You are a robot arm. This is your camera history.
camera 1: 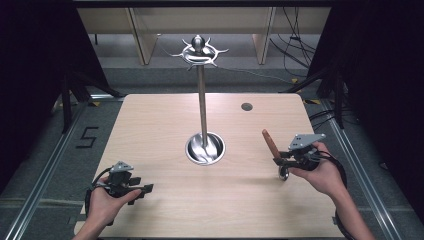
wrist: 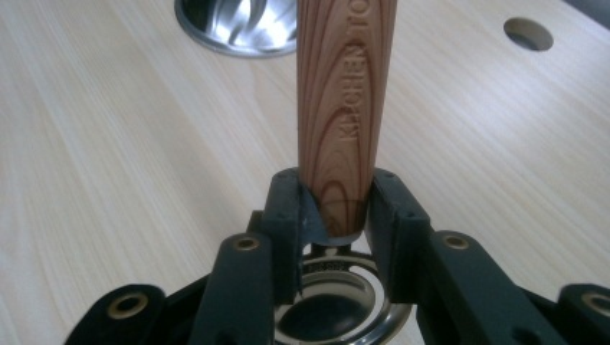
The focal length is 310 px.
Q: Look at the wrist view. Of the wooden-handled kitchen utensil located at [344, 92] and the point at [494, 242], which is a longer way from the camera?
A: the point at [494, 242]
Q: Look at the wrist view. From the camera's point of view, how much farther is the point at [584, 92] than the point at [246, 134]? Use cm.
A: about 4.9 cm
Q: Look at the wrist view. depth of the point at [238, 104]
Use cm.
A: about 24.5 cm
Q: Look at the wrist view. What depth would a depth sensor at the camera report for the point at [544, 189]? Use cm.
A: about 23.4 cm
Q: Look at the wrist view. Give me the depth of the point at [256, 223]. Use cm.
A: about 8.3 cm
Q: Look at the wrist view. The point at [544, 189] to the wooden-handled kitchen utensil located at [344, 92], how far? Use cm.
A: about 23.2 cm
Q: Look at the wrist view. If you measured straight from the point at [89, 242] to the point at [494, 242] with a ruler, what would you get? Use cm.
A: about 26.2 cm
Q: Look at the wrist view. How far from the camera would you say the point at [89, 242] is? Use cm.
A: about 19.1 cm
